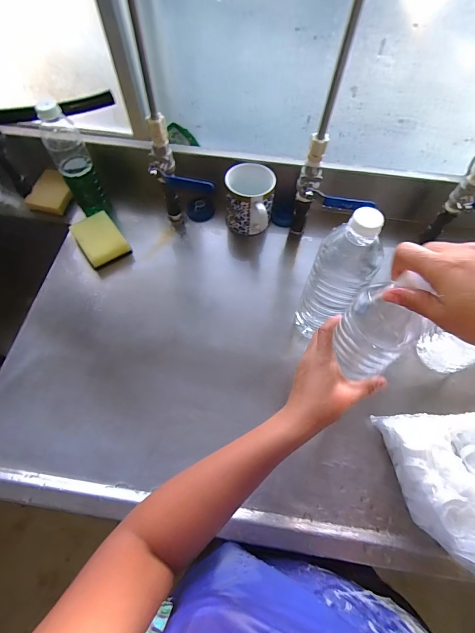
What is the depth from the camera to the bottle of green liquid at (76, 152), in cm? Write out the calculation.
Opposite edges: (43, 101), (99, 212)
Real size across the line of sight ≈ 21.9 cm
Apparent size = √((99 − 43)² + (212 − 101)²) = 124 px
Focal length ≈ 330 px
Distance from the camera = focal length × real size / apparent size = 330 × 21.9 / 124 = 58.3 cm
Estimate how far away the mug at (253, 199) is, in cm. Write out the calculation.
Opposite edges: (249, 162), (249, 235)
Real size across the line of sight ≈ 13.7 cm
Apparent size = 235 − 162 = 73 px
Distance from the camera = focal length × real size / apparent size = 330 × 13.7 / 73 = 61.9 cm
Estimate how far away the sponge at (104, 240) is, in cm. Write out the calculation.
Opposite edges: (86, 217), (113, 260)
Real size across the line of sight ≈ 9.7 cm
Apparent size = √((113 − 86)² + (260 − 217)²) = 51 px
Distance from the camera = focal length × real size / apparent size = 330 × 9.7 / 51 = 62.8 cm
